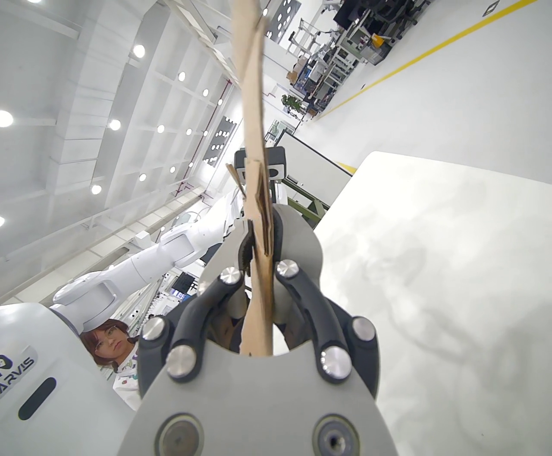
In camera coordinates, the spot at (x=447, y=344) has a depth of 0.2 m.
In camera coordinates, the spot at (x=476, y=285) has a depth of 0.2 m.
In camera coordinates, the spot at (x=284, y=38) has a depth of 5.6 m.
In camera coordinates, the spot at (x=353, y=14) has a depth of 2.8 m.
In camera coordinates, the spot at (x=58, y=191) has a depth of 3.8 m.
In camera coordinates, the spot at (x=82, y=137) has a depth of 3.7 m.
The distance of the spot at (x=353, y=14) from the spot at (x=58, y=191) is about 6.1 m.
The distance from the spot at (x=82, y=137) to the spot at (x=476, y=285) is 5.4 m.
